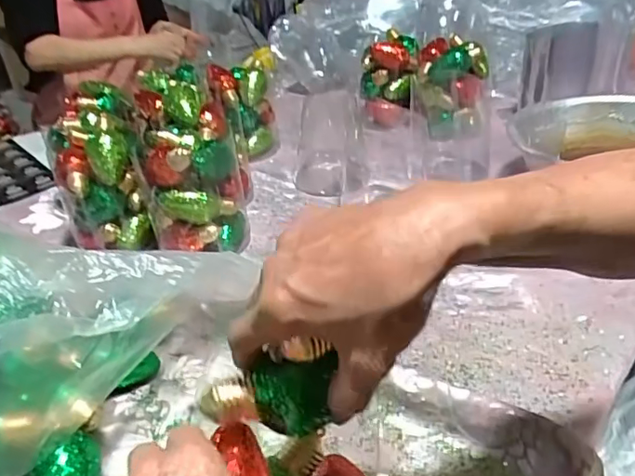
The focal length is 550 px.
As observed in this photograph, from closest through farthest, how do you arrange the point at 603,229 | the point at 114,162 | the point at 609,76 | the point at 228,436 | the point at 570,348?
the point at 603,229, the point at 228,436, the point at 570,348, the point at 114,162, the point at 609,76

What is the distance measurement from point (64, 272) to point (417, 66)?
78.1 centimetres

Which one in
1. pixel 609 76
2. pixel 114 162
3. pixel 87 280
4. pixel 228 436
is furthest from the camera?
pixel 609 76

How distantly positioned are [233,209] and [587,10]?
1.079 metres

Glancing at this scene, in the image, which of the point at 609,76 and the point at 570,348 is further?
the point at 609,76

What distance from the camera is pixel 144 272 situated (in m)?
0.463

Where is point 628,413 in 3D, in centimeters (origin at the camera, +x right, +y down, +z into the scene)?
(35.7, 20.1, 63.1)

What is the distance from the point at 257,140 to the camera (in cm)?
102.5

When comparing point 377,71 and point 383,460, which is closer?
point 383,460

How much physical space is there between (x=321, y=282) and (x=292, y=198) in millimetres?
636

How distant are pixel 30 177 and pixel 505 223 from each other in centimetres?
100.2

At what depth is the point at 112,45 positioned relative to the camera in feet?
4.607

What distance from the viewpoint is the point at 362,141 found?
3.340 feet

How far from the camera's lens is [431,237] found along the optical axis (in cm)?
23.6

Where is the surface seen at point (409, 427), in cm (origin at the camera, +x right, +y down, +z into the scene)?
(7.9, 16.2, 47.2)

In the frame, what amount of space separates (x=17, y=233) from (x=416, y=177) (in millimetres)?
640

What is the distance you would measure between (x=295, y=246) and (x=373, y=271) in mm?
45

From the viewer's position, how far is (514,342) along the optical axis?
550mm

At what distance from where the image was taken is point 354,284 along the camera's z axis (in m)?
0.236

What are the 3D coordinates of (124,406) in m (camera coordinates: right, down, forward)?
(-0.187, 0.163, 0.532)

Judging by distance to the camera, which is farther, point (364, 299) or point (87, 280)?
point (87, 280)

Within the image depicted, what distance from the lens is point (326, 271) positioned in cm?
24.2

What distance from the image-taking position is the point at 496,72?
47.68 inches
